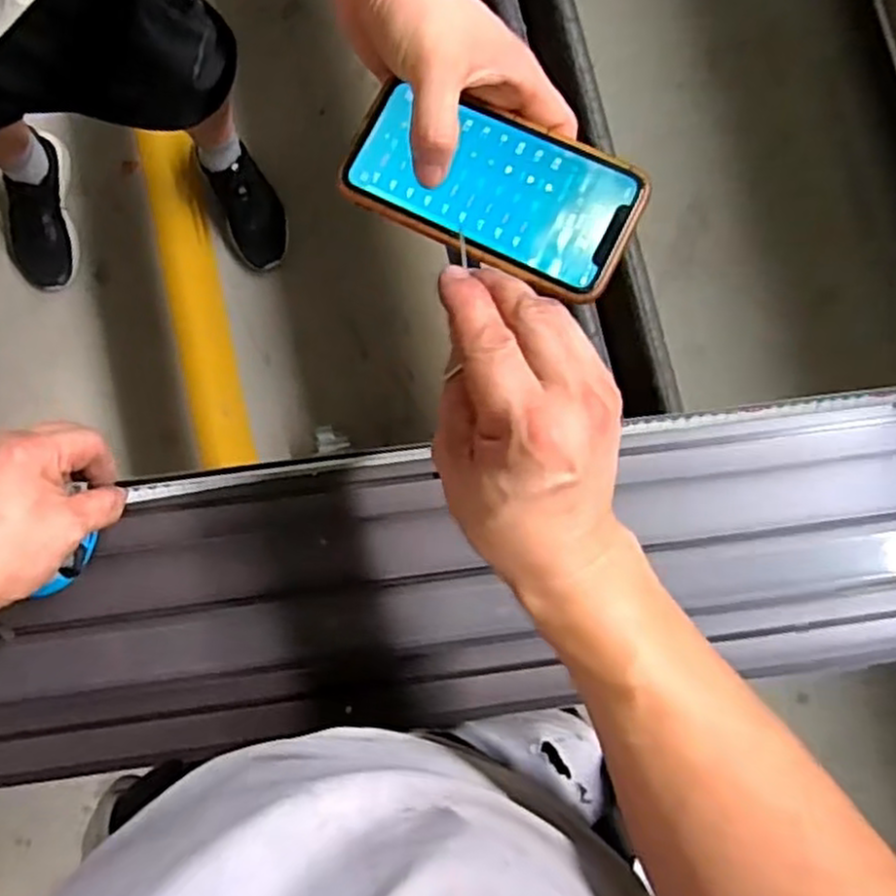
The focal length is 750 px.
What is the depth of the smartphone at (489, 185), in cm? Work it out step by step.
Opposite edges: (362, 129), (626, 246)
True size across the line of sight ≈ 15.1 cm
Apparent size = √((626 − 362)² + (246 − 129)²) = 289 px
Distance = focal length × true size ÷ apparent size = 750 × 15.1 ÷ 289 = 39.2 cm
